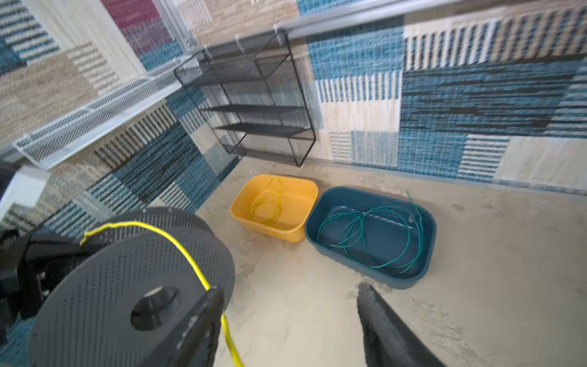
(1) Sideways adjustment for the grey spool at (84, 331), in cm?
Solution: I'd say 20.3 centimetres left.
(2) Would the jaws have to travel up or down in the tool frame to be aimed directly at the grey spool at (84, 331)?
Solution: It's down in the gripper's frame.
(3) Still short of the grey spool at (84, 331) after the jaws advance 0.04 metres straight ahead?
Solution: Yes.
